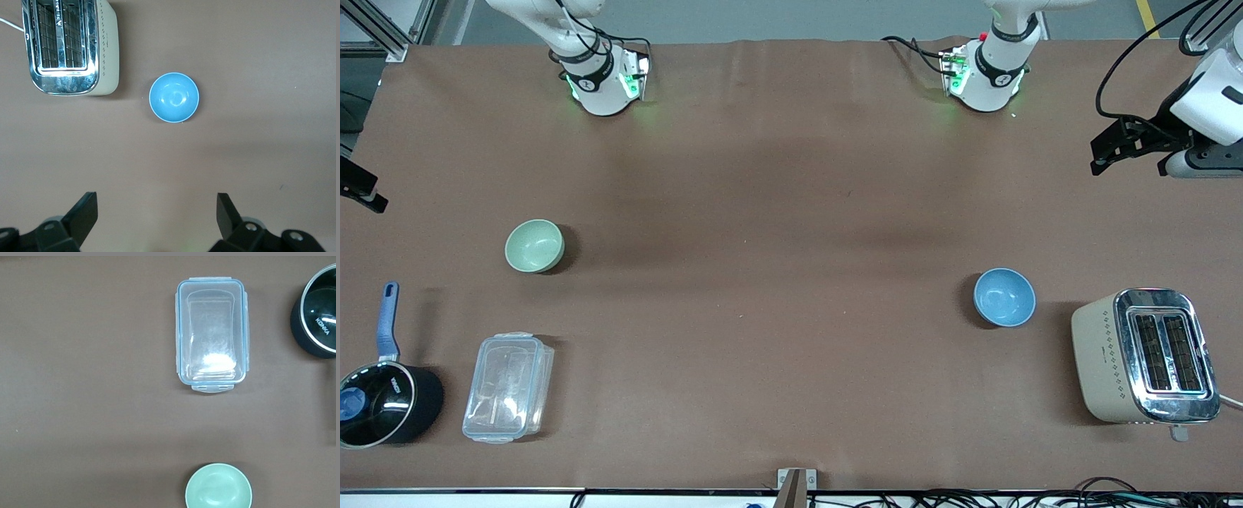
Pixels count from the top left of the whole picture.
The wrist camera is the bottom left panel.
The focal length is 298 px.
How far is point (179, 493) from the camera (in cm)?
64.4
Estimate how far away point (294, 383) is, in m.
0.636
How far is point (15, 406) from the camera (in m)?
0.645
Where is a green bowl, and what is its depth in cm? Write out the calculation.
Location: (218, 496)
Edge pixels: (185, 496), (252, 496)
Size in the image = 252 − 185 = 67 px
True size ≈ 13.8 cm
Distance = focal length × true size / size in the image = 298 × 13.8 / 67 = 61.4 cm
